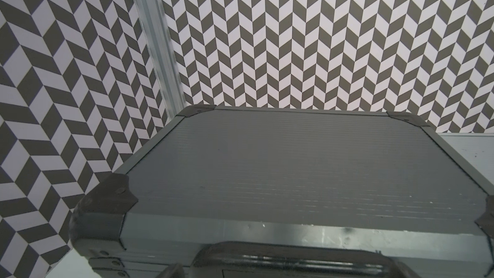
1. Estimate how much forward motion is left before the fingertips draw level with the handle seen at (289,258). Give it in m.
0.008 m
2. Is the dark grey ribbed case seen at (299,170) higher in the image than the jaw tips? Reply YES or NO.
YES
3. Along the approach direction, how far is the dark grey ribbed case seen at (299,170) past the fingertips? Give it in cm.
8.5 cm
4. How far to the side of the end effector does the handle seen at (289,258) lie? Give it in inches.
0.5 in right
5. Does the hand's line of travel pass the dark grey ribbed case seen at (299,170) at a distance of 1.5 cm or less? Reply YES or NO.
NO
